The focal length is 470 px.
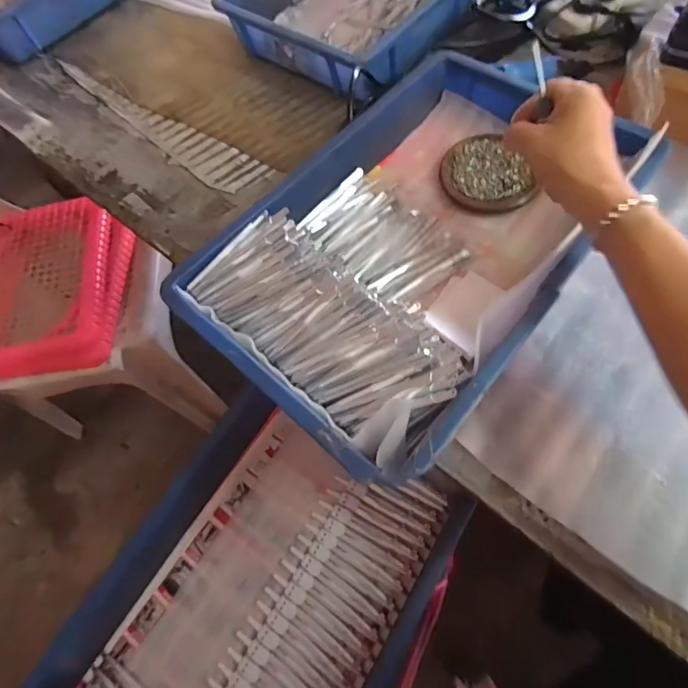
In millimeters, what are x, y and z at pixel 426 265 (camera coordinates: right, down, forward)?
(87, -82, 471)

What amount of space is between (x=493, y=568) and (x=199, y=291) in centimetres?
78.4

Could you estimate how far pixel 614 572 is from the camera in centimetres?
34.2

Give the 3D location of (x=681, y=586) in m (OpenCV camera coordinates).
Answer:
(0.240, 0.171, 0.320)

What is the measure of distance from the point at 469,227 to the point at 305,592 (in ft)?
1.427

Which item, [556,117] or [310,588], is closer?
[556,117]

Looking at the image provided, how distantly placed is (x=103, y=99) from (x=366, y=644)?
819 mm

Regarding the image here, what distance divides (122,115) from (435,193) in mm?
493

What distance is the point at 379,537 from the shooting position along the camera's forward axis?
53.8 cm

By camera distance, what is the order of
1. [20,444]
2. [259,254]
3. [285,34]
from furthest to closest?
[20,444]
[285,34]
[259,254]

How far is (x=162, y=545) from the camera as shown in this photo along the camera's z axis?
0.576 meters

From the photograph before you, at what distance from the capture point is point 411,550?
20.69 inches

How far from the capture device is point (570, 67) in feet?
1.865

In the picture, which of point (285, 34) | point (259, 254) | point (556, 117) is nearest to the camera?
point (556, 117)

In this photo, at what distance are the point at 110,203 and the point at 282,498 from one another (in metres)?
0.431

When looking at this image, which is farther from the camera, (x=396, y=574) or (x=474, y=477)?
(x=396, y=574)

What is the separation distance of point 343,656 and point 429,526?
15.2cm

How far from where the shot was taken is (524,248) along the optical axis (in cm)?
45.8

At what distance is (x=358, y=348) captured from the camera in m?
0.389

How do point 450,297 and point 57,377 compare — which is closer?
point 450,297

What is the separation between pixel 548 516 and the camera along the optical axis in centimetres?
36.9

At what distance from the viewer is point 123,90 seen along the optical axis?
2.397 ft

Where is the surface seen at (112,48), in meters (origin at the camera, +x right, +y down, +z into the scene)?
(-0.384, -0.497, 0.791)
